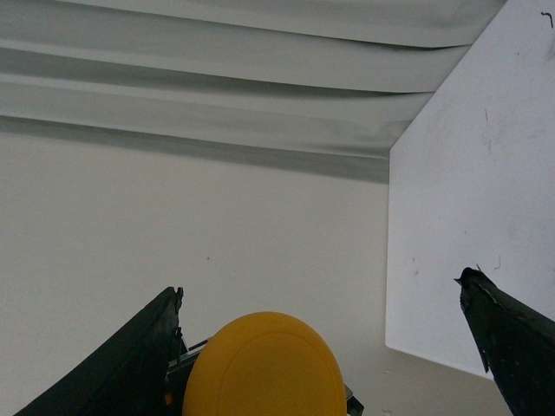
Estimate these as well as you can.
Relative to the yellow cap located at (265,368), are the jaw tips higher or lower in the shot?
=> higher
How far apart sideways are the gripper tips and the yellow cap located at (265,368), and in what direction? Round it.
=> left by 1 centimeter
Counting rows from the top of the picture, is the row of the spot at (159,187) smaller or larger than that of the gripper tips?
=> smaller
